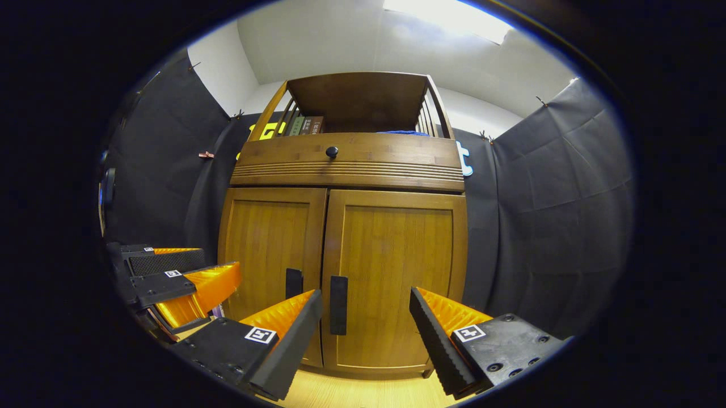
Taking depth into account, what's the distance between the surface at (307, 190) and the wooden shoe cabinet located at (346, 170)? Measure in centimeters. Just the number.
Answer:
9.2
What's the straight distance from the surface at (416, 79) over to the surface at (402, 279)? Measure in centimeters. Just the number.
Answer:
74.0
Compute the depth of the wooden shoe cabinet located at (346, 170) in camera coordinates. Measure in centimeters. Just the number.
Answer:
36.1
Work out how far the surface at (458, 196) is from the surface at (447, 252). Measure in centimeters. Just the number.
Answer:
12.8
